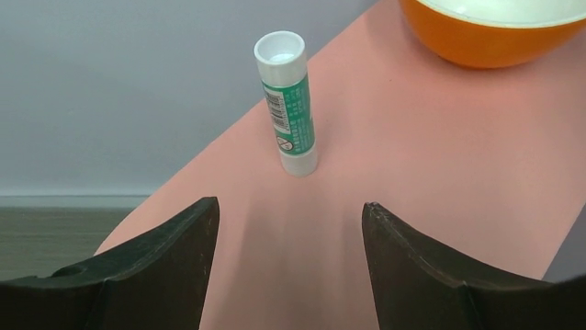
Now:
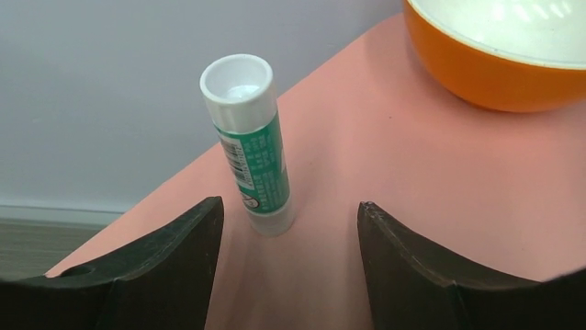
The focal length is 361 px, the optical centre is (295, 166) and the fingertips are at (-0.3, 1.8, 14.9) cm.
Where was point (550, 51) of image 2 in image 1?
[521, 15]
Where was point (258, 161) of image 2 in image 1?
[294, 109]
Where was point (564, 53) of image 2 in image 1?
[531, 16]
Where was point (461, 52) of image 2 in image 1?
[446, 23]
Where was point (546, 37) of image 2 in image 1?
[516, 4]
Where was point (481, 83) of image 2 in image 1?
[463, 46]
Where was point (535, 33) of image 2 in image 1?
[507, 2]
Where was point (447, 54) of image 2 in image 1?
[434, 25]
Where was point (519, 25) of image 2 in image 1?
out of view
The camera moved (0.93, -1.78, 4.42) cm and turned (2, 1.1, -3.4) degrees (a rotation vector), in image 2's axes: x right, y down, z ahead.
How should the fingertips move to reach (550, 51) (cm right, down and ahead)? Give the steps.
Match in image 1: (521, 15)
Lens distortion: small
Without the rotation = (521, 15) rotated by (-2, -1.1, 3.4) degrees = (517, 44)
Shift in x = 517 − 550 = -33 px
Pixels from centre = 517 − 295 = 222 px
Depth = (focal length × move right − pixels from centre × move ahead) / shift = (361 × 0.93 − 222 × 4.42) / (-33) = (335.73 − 981.24) / (-33) = -645.51 / (-33) = 19.6 cm
Right of the camera ≈ 14.1 cm
Down from the camera ≈ -6.3 cm
From the fingertips = (right, down, depth) − fingertips = (14.1, -6.3, 19.6) − (-0.3, 1.8, 14.9) = (14.4, -8.1, 4.7) cm
Would closing now pinch that exact spot? no
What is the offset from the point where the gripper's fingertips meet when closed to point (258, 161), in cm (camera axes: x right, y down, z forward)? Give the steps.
Match in image 1: (294, 109)
Lens distortion: small
Without the rotation = (294, 109) rotated by (-2, -1.1, 3.4) degrees = (290, 122)
Shift in y = 122 − 161 = -39 px
Pixels from centre = 122 − 166 = -44 px
Depth = (focal length × move down − pixels from centre × move ahead) / shift = (361 × (-1.78) − (-44) × 4.42) / (-39) = (-642.58 − (-194.48)) / (-39) = -448.1 / (-39) = 11.5 cm
Right of the camera = (x − centre x) × depth / focal length = (258 − 295) × 11.5 / 361 = -1.2 cm
Down from the camera = (y − centre y) × depth / focal length = (161 − 166) × 11.5 / 361 = -0.2 cm
From the fingertips = (right, down, depth) − fingertips = (-1.2, -0.2, 11.5) − (-0.3, 1.8, 14.9) = (-0.9, -2.0, -3.4) cm
Would closing now pinch that exact spot? no
